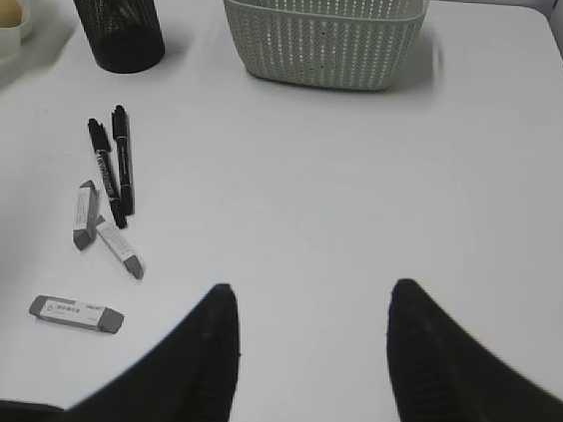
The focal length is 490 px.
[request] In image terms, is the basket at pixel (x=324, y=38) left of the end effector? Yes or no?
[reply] no
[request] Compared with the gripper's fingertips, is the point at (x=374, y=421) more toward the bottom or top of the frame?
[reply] bottom
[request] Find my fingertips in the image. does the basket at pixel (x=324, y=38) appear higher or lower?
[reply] higher
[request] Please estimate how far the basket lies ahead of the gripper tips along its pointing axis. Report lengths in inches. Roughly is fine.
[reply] about 16 inches
